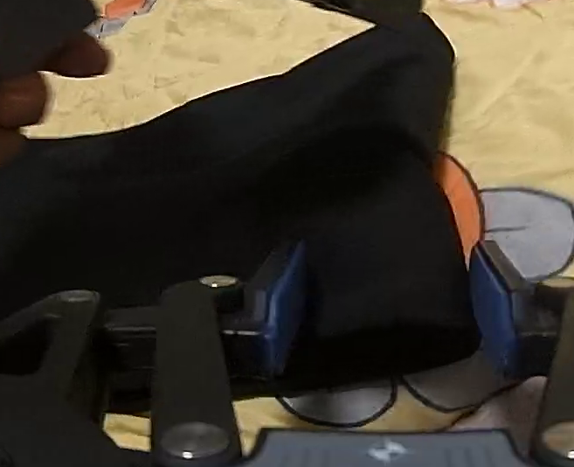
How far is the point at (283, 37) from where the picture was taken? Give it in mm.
About 373 mm

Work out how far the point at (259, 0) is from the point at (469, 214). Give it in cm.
About 31.0 cm

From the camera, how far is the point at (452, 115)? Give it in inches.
About 9.1 in

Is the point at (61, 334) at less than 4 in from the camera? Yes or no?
Yes

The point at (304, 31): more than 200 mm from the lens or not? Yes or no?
Yes

